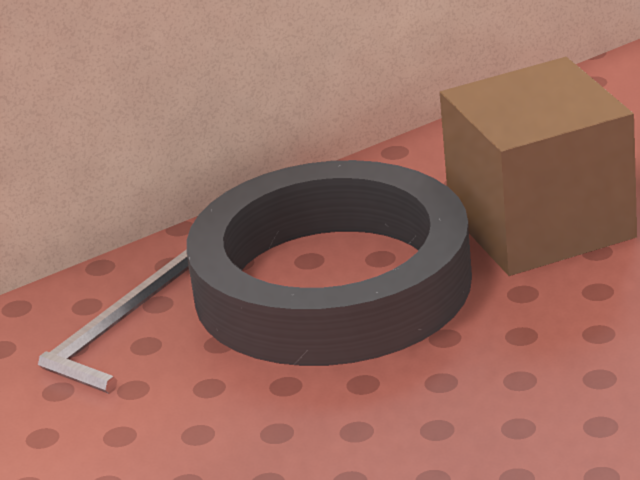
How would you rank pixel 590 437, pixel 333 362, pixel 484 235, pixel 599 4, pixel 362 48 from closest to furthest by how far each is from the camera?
pixel 590 437, pixel 333 362, pixel 484 235, pixel 362 48, pixel 599 4

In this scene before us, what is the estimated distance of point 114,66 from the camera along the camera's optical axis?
0.806 metres

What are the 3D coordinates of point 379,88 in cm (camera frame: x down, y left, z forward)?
(-6.1, -2.4, 87.9)

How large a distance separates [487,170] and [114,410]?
0.161 metres

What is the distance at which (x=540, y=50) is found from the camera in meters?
0.919

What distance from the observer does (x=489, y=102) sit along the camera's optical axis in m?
0.799

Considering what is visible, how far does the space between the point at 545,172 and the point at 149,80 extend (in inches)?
6.08

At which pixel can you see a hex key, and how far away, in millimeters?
(102, 325), 787 millimeters

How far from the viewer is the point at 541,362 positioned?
0.747 metres

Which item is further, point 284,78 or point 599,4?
point 599,4

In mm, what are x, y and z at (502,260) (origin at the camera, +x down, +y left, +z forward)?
(8, -67, 797)

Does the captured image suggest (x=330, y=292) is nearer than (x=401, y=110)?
Yes

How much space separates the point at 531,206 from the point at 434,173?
0.088 meters

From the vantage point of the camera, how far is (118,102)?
2.668ft

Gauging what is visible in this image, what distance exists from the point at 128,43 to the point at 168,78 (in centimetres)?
2.4

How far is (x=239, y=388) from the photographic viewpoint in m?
0.752

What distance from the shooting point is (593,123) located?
77.8 centimetres

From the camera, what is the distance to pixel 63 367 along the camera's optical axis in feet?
2.509
